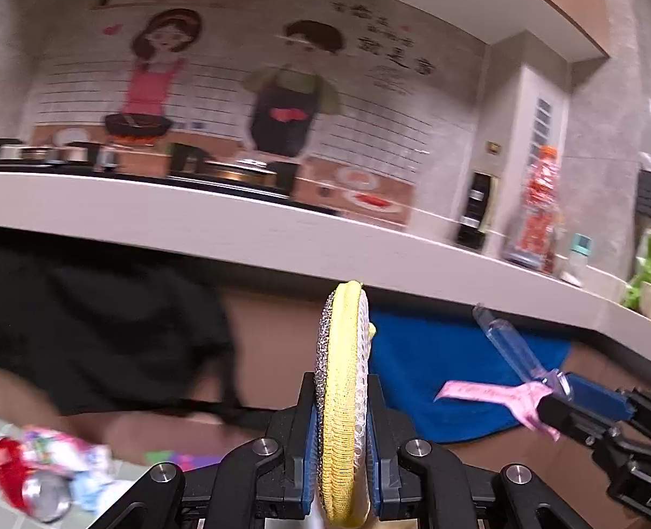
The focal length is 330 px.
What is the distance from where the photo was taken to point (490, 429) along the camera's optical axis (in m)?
0.39

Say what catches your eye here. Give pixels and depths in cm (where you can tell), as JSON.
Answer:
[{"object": "pale counter", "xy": [230, 234], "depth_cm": 25.8}, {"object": "crushed red can", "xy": [28, 476]}]

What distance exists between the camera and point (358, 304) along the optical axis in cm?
10.9

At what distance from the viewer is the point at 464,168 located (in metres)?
0.92

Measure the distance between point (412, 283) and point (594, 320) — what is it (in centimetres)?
34.4

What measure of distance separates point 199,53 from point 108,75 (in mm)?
270

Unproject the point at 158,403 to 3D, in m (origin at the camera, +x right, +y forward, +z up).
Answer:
(-0.173, 0.288, -0.138)

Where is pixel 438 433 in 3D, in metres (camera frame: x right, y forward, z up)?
(0.147, 0.372, -0.219)

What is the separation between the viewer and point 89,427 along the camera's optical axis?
0.961ft

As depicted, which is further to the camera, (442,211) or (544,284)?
(442,211)

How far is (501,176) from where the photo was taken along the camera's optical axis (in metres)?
0.73

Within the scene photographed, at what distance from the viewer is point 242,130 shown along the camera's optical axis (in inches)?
30.90

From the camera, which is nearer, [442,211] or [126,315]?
[126,315]

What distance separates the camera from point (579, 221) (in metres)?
0.67

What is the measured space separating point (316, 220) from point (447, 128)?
80.1cm

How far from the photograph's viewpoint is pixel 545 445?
427mm

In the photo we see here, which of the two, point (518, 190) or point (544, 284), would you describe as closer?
point (544, 284)

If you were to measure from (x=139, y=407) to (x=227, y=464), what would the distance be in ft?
1.04
